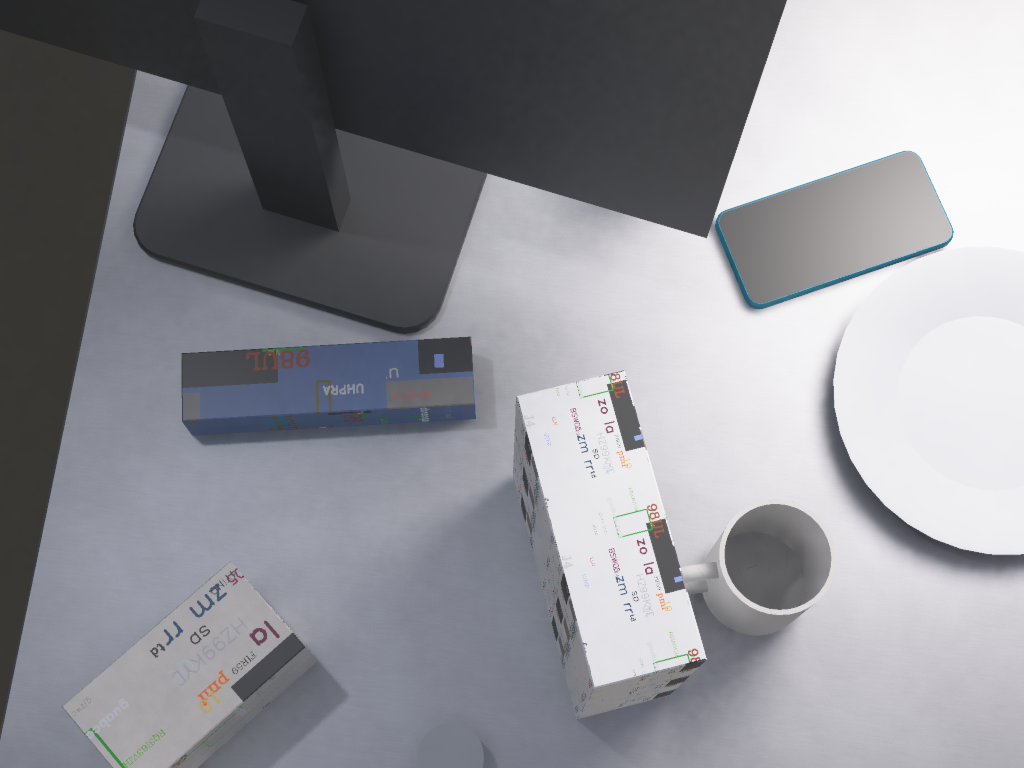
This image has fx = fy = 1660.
Query: Which is further into the scene, the mug at (765,567) or the box at (602,545)?
Result: The mug.
Query: Estimate how far from the lens the phone at (833,229) is.
Result: About 1.140 m.
Query: Order the monitor at (427,89) and the spot at pixel (176,197) by distance to the camera: which is closest?
Result: The monitor at (427,89).
Query: From the box at (602,545), how far is the phone at (833,229)?
Result: About 0.362 m.
Query: Which is nearer to the camera, would you say: the spot at pixel (259,219) or the spot at pixel (13,658)?
Result: The spot at pixel (259,219).
Query: Let me know the depth of the spot at pixel (245,217).
Result: About 1.137 m.
Query: depth of the spot at pixel (926,234)
Result: About 1.140 m.
